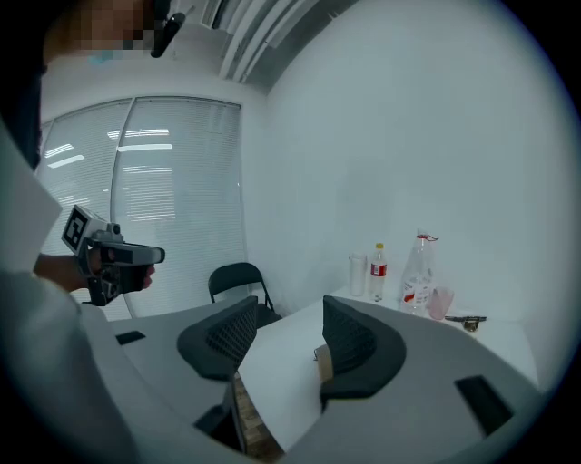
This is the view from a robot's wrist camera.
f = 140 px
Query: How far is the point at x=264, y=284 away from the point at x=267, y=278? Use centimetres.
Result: 5.9
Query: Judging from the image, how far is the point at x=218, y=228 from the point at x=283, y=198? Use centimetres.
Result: 60.2
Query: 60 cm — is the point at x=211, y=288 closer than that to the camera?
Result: Nope.
